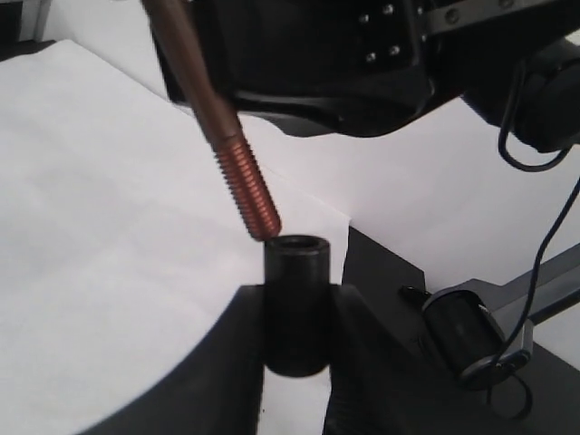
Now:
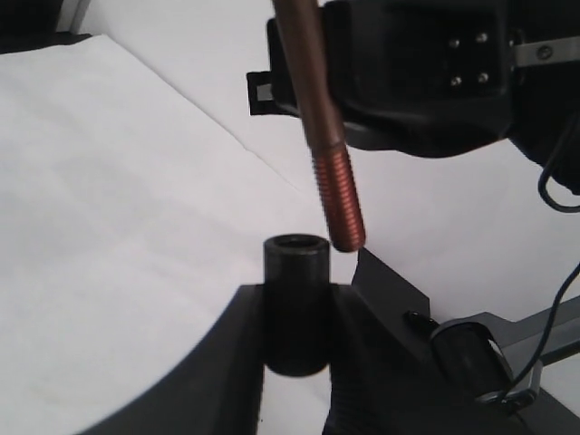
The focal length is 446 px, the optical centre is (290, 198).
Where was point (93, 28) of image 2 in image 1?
[57, 34]
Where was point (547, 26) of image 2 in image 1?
moved
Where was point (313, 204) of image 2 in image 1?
[299, 192]
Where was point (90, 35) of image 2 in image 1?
[54, 41]
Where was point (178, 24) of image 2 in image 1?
[142, 22]
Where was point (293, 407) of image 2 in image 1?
[293, 397]
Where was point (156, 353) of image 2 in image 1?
[149, 359]
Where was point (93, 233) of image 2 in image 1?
[74, 244]
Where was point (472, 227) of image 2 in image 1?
[459, 200]
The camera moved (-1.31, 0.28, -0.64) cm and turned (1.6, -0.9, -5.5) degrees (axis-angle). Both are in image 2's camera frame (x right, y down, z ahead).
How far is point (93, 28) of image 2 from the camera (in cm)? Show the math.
Match in image 1: (57, 34)
Lens distortion: small
Without the rotation = (57, 34) rotated by (-1.6, 0.9, 5.5) degrees = (84, 28)
Shift in x = 84 - 93 = -9 px, too small to triangulate
Depth: about 81.0 cm
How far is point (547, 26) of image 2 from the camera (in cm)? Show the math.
Match in image 1: it moved, so can't triangulate
Depth: about 14.4 cm
